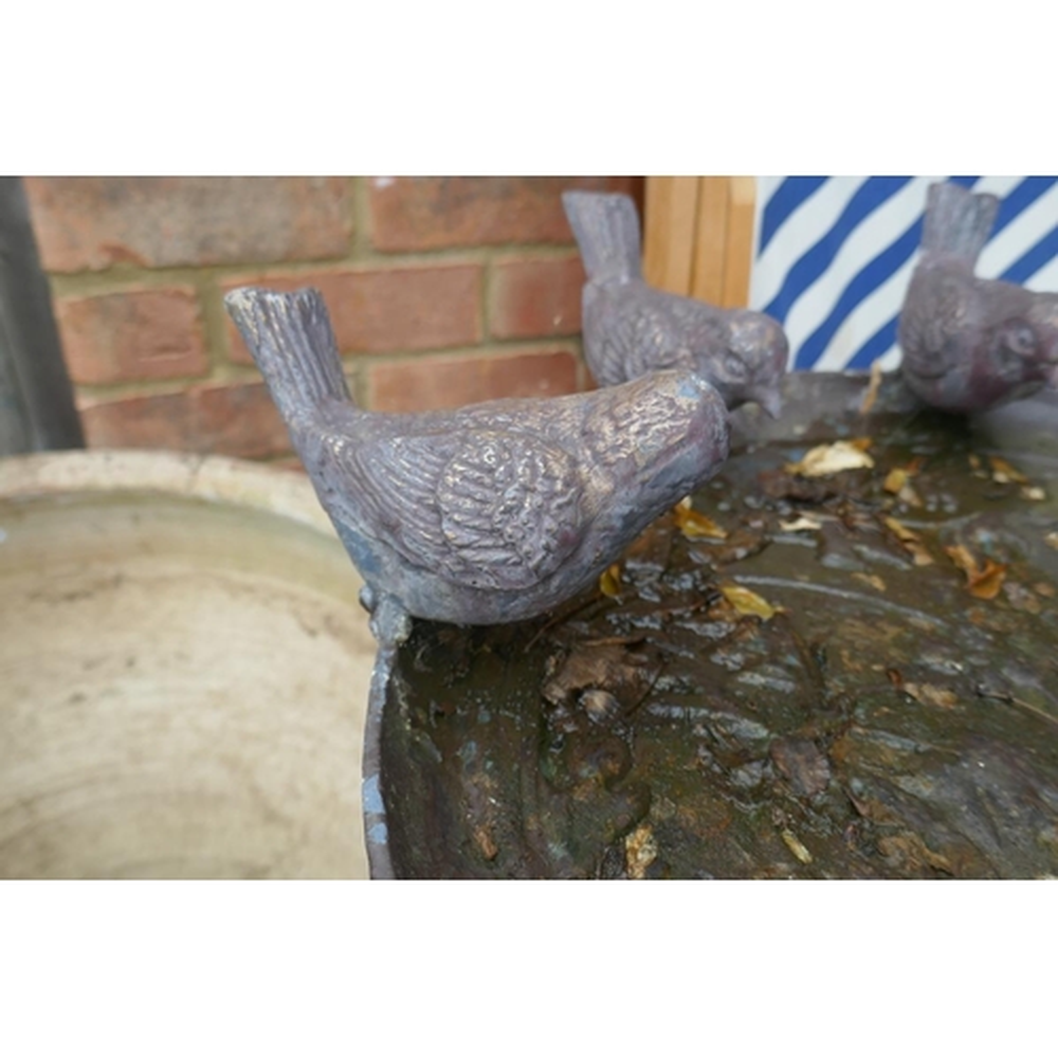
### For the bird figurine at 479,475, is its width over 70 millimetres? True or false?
False

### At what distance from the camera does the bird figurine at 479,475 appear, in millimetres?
Around 286 millimetres.

